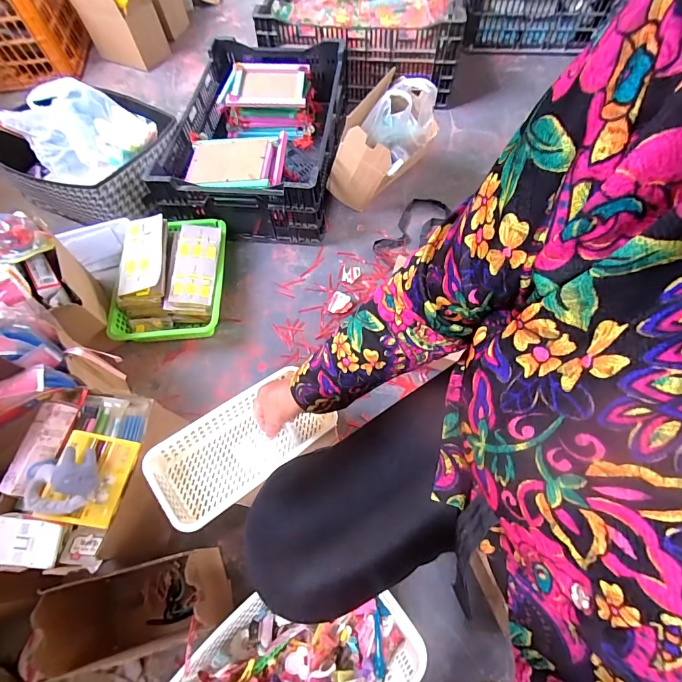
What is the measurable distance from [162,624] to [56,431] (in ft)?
1.213

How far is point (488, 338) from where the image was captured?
248mm

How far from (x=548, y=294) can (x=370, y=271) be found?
79.1cm

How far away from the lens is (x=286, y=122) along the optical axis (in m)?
1.142

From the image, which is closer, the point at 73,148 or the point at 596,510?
the point at 596,510

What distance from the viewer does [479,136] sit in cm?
119.9

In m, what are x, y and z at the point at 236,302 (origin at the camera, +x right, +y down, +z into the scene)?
(-0.255, -0.094, 0.920)

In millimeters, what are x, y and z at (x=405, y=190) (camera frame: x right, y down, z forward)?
(184, -430, 1072)

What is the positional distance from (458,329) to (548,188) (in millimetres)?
155

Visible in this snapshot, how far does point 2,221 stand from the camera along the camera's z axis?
0.679m

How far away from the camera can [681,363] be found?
0.135 m

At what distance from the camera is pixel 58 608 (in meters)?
0.498

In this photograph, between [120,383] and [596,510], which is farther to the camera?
[120,383]

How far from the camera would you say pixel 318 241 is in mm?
991

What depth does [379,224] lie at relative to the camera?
3.358 feet

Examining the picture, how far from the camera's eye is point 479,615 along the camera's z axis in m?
0.617

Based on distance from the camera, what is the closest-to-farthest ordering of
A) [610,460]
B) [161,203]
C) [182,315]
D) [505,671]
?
[610,460] → [505,671] → [182,315] → [161,203]

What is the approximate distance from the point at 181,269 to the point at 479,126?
1.041m

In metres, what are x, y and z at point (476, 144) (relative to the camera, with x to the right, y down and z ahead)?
(0.427, -0.618, 1.183)

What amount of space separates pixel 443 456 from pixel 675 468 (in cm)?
17.9

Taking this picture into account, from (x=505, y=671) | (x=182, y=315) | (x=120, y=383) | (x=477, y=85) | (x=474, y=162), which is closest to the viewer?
(x=505, y=671)

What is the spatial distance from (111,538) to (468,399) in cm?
53.2
